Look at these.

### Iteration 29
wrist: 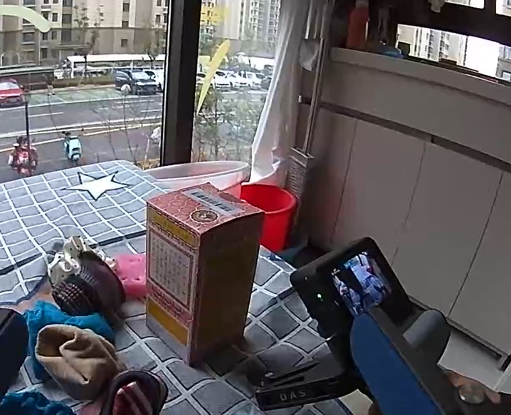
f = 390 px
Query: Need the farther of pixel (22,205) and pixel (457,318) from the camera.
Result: Pixel (457,318)
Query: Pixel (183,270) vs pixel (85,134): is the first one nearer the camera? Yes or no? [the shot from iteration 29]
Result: Yes

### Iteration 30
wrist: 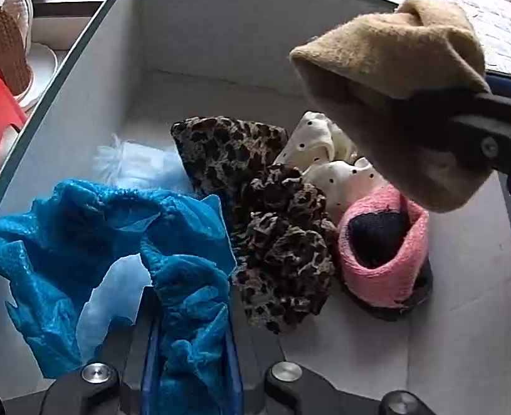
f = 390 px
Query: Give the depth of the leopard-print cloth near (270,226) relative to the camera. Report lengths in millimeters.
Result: ~172 mm
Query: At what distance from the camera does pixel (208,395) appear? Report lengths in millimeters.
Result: ~91 mm
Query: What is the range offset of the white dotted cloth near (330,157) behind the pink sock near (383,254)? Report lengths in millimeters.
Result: ~47 mm
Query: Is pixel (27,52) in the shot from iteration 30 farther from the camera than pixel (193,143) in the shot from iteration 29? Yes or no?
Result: No
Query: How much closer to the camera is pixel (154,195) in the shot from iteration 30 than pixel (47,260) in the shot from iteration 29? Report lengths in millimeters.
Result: 354 mm

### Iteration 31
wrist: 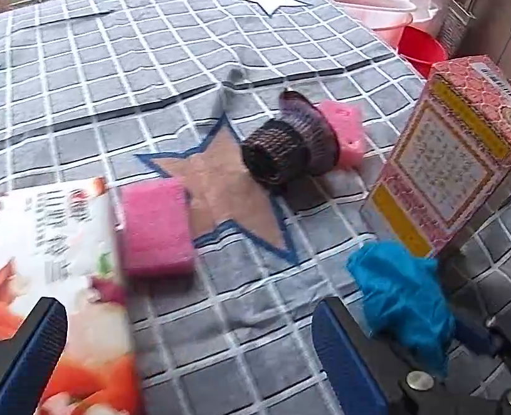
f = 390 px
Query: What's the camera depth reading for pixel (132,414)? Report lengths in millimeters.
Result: ~148 mm
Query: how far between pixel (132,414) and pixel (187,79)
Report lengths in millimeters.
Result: ~324 mm
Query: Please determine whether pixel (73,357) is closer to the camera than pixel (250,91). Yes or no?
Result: Yes

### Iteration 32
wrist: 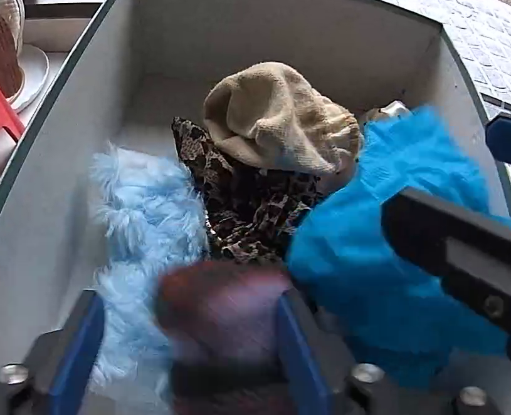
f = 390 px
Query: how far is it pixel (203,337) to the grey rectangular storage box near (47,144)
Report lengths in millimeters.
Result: ~90 mm
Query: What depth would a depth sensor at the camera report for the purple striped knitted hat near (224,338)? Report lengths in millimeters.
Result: ~114 mm
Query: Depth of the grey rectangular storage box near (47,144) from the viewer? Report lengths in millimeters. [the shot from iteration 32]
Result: ~129 mm
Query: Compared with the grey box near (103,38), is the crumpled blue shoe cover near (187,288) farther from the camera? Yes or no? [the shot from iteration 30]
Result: No
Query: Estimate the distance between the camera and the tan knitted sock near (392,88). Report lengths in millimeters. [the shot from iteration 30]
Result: ~98 mm
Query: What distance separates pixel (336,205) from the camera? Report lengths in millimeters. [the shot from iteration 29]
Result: ~1473 mm
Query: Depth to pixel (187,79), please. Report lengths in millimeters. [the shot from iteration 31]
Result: ~379 mm
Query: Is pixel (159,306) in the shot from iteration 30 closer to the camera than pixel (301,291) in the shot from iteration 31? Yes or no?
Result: Yes
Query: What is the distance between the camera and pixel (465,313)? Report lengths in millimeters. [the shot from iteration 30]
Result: ~160 mm
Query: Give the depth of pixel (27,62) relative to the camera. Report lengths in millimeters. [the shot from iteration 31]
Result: ~377 mm
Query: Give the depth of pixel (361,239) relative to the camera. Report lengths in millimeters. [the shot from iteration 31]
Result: ~293 mm
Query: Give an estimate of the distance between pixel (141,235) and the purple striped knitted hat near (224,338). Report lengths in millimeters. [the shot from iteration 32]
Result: ~71 mm
